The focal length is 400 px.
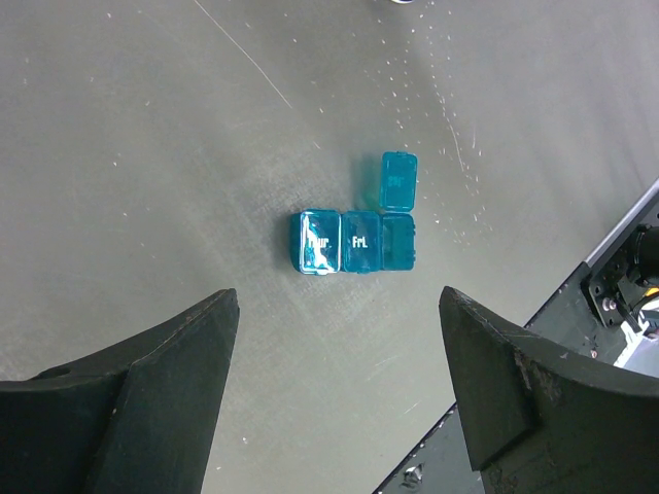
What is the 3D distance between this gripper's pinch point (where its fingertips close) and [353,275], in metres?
0.137

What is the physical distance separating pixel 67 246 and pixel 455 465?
319 millimetres

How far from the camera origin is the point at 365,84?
0.952 ft

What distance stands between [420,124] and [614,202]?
0.879 feet

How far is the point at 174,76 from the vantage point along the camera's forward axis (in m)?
0.232

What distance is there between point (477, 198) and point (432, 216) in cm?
5.1

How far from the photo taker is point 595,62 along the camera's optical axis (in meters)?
0.417

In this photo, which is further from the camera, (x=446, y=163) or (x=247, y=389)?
(x=446, y=163)

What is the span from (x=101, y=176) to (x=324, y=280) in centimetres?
14.7

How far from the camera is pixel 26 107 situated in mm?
201

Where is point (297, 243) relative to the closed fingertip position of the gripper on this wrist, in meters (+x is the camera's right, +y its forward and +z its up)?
(-0.024, 0.099, 0.022)

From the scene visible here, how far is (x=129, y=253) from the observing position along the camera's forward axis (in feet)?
0.728

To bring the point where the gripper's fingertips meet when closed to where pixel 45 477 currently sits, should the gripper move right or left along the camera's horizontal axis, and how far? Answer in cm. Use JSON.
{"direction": "left", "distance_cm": 4.2}

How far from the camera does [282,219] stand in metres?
0.262

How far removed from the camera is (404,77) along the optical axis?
0.306m

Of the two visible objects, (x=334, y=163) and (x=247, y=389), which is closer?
(x=247, y=389)

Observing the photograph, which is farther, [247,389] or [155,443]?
[247,389]

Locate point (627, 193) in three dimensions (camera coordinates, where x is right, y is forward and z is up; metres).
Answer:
(0.326, 0.443, 0.060)

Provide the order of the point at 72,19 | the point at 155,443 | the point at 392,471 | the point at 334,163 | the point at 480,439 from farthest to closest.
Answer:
the point at 392,471
the point at 334,163
the point at 72,19
the point at 480,439
the point at 155,443

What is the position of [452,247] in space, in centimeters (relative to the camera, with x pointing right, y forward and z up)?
(9.6, 32.7, 0.0)

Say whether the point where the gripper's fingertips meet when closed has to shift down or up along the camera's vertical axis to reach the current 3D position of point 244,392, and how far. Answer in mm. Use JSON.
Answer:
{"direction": "down", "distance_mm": 72}

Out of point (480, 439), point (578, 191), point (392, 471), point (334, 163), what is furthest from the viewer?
point (578, 191)

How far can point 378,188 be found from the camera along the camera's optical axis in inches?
11.60

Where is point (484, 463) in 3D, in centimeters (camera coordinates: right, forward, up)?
(3.9, 10.4, -5.6)

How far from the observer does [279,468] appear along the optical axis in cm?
26.1

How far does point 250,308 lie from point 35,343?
4.42 inches

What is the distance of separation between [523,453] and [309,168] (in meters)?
0.218
